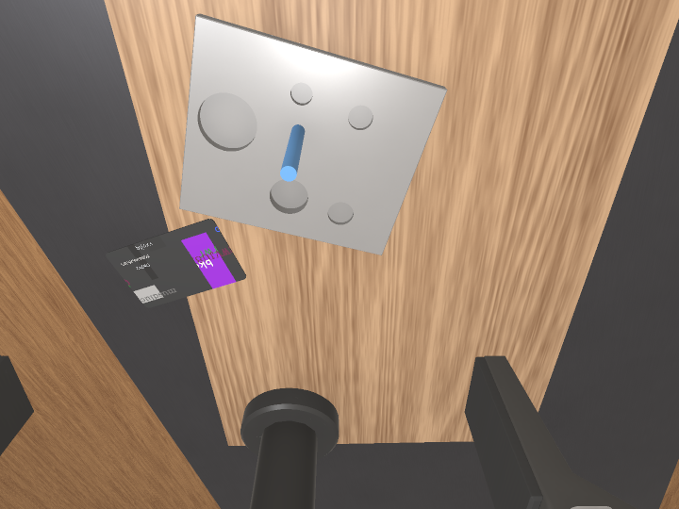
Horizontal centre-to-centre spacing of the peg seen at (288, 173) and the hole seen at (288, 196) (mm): 43 mm
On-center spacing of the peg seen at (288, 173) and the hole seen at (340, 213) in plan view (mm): 60 mm
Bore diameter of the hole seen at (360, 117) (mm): 14 mm
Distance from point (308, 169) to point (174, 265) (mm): 126 mm
